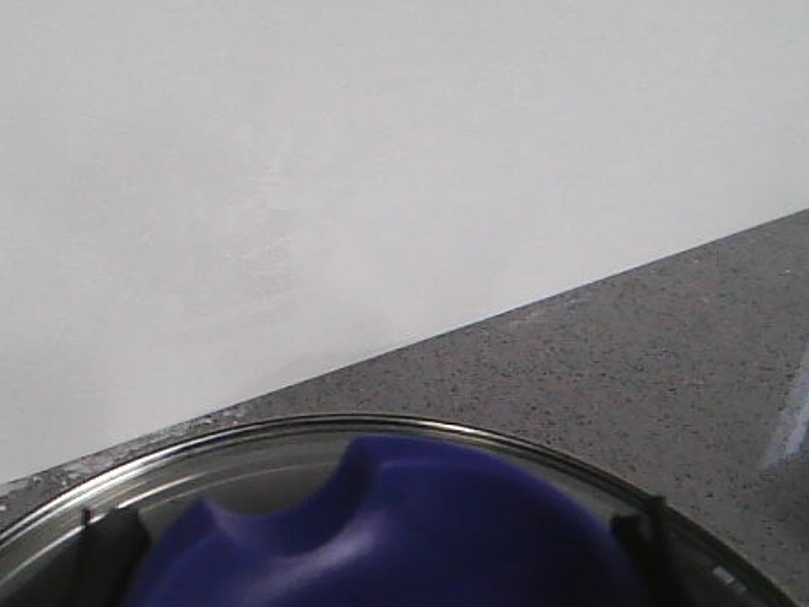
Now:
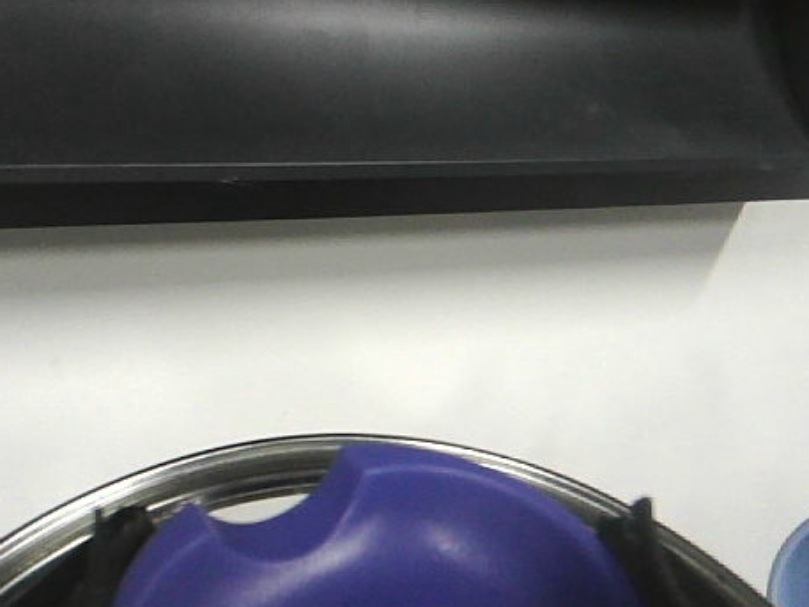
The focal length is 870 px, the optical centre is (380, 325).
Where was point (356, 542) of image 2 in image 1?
moved
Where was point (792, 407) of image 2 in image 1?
[589, 39]
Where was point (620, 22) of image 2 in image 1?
out of view
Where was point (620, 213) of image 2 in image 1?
out of view
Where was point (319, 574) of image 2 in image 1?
moved
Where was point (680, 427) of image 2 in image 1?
[447, 67]
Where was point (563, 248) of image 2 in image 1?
out of view
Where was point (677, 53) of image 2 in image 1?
out of view
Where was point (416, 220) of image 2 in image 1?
out of view
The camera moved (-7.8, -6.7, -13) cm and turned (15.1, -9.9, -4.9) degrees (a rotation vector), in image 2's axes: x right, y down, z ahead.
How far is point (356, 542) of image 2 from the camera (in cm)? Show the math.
In image 1: it moved, so can't triangulate
Estimated depth ≈ 11.0 cm
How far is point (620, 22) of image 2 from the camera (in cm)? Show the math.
In image 1: out of view, so can't triangulate
Estimated depth ≈ 39.1 cm
